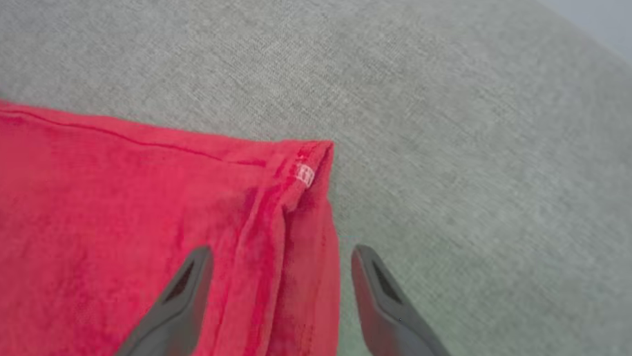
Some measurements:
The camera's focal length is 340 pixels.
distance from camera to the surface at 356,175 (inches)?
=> 6.9 inches
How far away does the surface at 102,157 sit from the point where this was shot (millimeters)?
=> 153 millimeters
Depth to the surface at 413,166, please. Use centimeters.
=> 18.1 centimeters
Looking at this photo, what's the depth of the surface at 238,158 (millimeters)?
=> 159 millimeters
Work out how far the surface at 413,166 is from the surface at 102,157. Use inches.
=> 6.1 inches
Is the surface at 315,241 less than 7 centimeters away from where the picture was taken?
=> no
